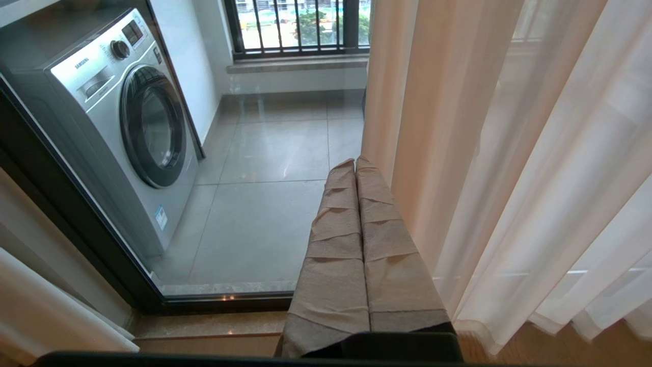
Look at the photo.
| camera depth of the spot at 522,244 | 29 inches. |
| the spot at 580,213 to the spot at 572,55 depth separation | 9 inches. |
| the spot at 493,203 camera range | 23 inches. |
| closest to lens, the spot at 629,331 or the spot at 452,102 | The spot at 452,102. |
